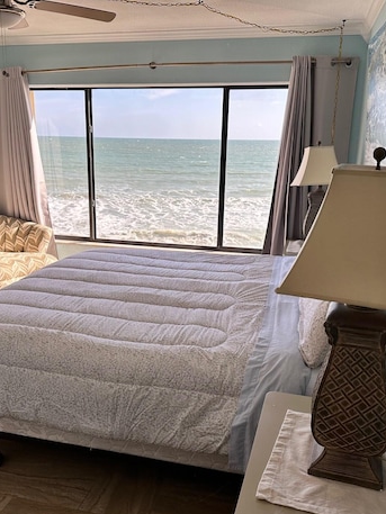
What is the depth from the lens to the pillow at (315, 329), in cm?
184.3
